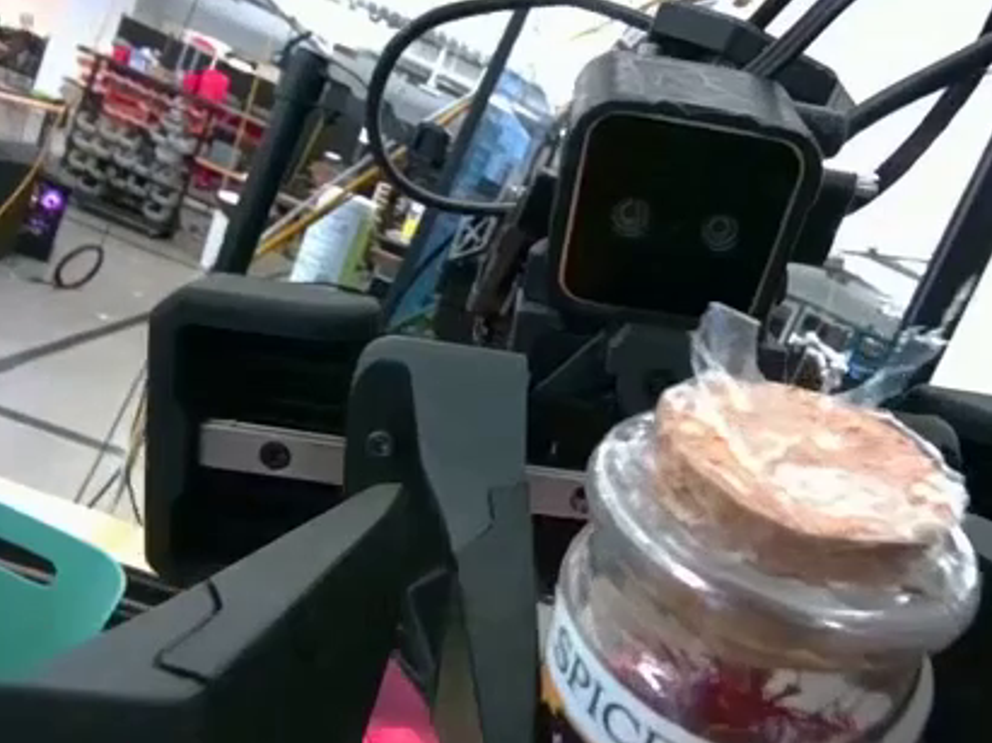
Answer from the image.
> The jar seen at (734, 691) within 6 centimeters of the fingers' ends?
yes
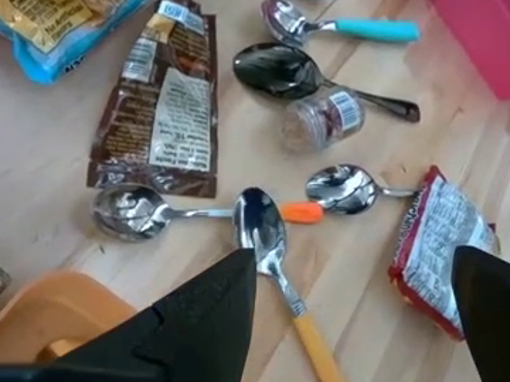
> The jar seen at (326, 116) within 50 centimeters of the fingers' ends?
yes
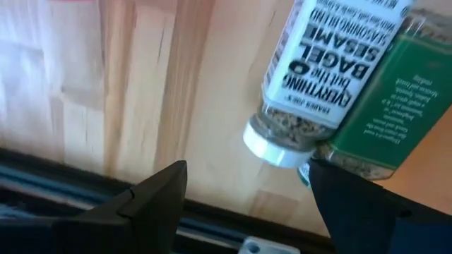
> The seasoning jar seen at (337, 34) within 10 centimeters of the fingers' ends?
yes
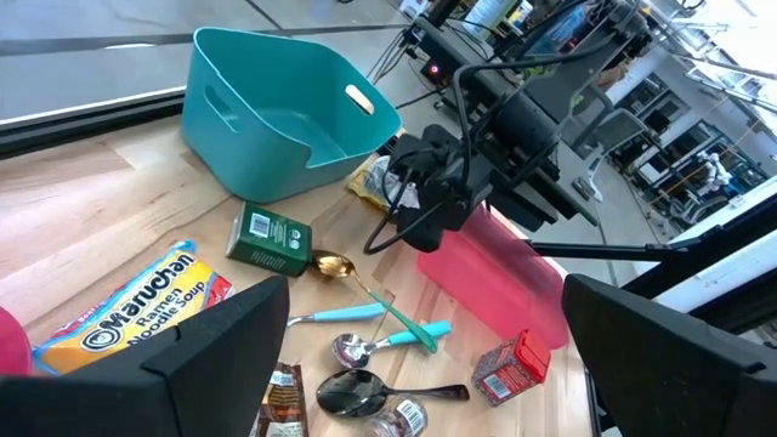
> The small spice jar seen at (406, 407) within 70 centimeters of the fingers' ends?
yes
